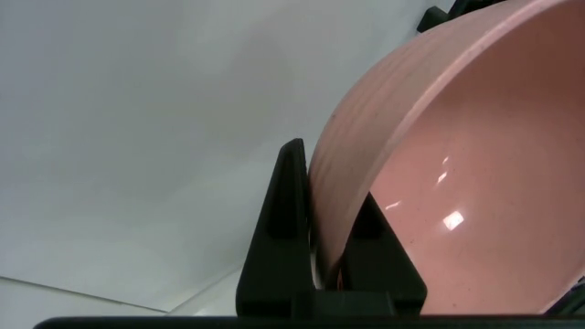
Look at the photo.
Based on this photo, what's the distance between point (147, 85) and point (293, 69)? In cm, please. A rough figure will do. Just the number.

8

Is the camera closer to point (547, 86) than to point (322, 29)? Return a boolean.

True

How much extra distance from the camera does point (293, 69) have compared with point (147, 85)? In cm, please. A rough figure will do. Just the number.

4

Please give distance of point (117, 208) from point (547, 86). In cm, please. A rough figure will do. Just the number.

22

How far back from the lens is point (503, 97)? In cm, please. A rough figure will do. Just the number.

13

Please identify which of point (117, 208) and point (554, 143) is nearest the camera.

point (554, 143)

How far off is point (554, 143) from point (322, 29)? In cm, please. A rough figure will do. Just the number.

13

